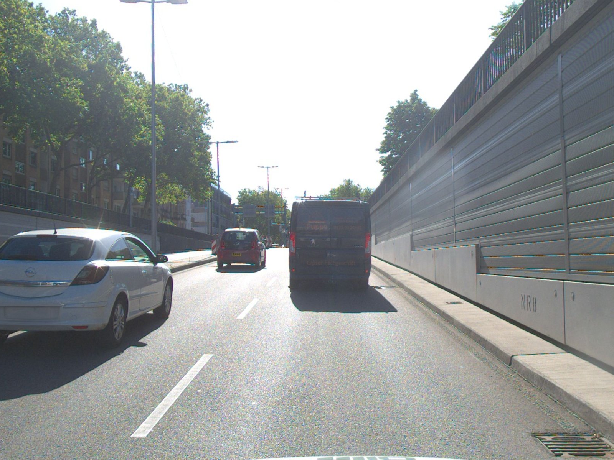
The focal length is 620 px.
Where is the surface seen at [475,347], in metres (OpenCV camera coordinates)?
(2.21, 1.47, 8.05)

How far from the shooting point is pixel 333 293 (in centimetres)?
1487

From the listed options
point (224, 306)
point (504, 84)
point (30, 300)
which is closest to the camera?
point (30, 300)

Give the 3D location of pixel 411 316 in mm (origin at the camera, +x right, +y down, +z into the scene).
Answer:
(1843, 1463, 10871)

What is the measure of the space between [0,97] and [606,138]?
37.7 metres

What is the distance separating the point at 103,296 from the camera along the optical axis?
23.7 feet

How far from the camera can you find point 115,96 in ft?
159

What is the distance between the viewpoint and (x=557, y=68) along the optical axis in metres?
7.34

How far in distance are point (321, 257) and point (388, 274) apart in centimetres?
572

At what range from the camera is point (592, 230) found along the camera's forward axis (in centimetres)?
641

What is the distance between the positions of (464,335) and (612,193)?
11.5 feet

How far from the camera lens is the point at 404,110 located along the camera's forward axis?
66.4 metres

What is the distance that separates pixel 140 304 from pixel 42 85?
112 feet

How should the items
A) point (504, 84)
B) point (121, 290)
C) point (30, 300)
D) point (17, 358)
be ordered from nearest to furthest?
point (30, 300) → point (17, 358) → point (121, 290) → point (504, 84)

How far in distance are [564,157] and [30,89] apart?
119 feet

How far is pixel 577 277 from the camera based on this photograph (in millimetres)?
6829

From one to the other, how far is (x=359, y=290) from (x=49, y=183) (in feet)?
184

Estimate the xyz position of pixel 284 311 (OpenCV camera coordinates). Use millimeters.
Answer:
(-424, 1447, 11647)

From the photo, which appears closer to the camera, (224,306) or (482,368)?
(482,368)

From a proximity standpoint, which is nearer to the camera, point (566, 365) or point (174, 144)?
point (566, 365)

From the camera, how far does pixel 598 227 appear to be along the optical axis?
630cm

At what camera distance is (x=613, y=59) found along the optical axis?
234 inches
